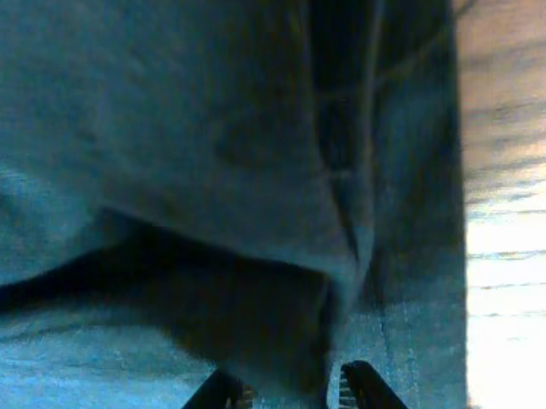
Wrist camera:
The lateral correction needed for the cloth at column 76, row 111 is to the left.
In camera coordinates, the cloth has a depth of 7.5 centimeters.
